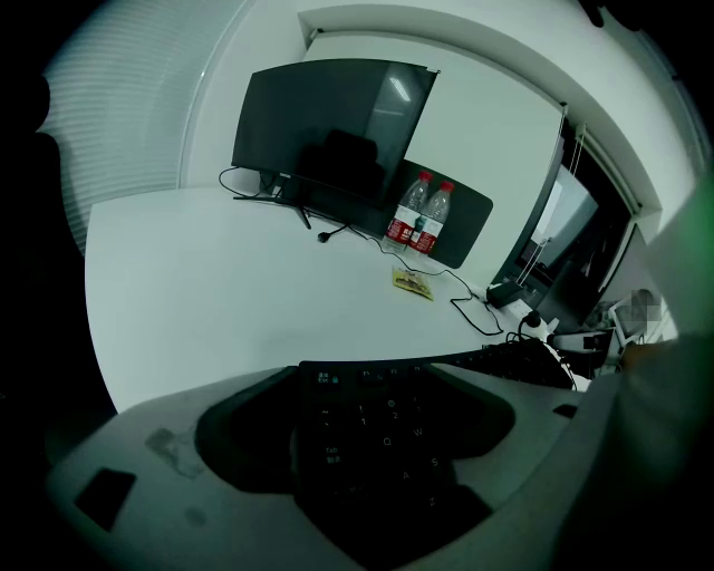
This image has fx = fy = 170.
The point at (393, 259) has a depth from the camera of 38.7 centimeters.
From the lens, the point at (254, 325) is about 12.1 centimeters away.
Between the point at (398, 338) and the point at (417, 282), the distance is 17.0 centimeters.
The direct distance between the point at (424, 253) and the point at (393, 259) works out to 10.3 centimeters.
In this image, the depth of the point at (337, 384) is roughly 9.7 centimeters.
